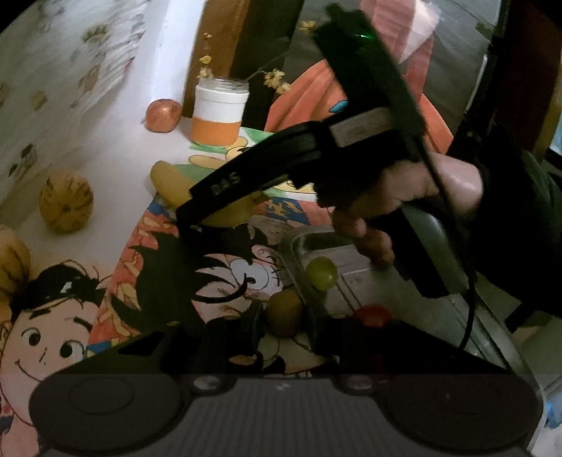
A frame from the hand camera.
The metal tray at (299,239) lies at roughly 233 mm from the camera.
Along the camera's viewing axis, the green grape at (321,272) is 197 mm out.
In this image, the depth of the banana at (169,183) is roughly 223 mm.
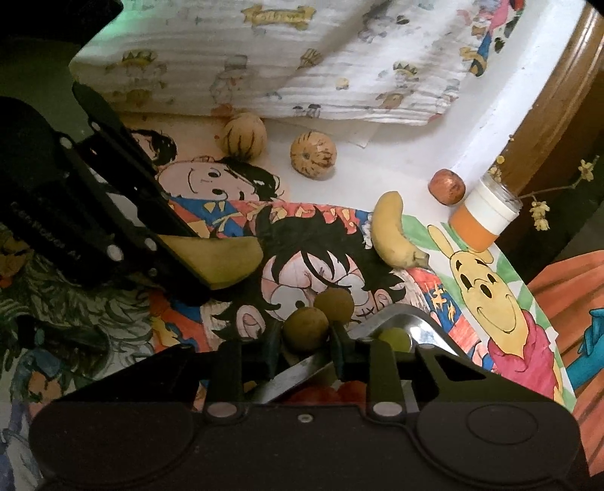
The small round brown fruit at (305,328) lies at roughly 146 mm from the camera.
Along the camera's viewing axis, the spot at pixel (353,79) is 288 mm out.
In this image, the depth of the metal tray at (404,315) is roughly 212 mm.
